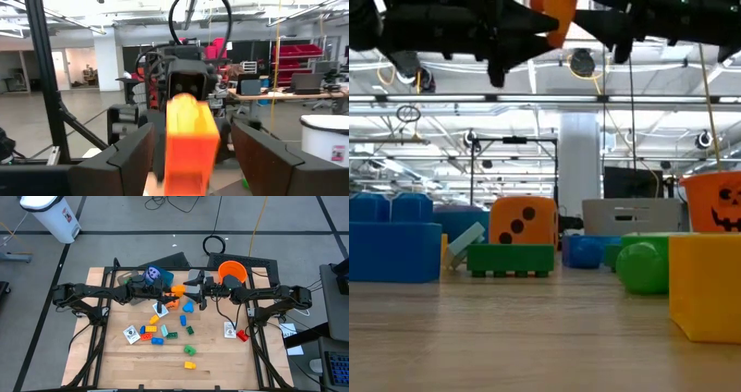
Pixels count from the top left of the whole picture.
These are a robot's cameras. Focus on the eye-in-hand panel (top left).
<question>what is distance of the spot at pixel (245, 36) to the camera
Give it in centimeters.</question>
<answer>~463.1 centimeters</answer>
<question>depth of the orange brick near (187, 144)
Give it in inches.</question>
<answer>~4.3 inches</answer>
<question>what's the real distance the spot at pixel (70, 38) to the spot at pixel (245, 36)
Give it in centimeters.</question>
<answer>~481.9 centimeters</answer>
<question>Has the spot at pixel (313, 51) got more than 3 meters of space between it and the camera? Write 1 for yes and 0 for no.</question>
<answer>1</answer>
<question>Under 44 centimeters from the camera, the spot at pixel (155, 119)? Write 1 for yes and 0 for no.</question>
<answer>1</answer>
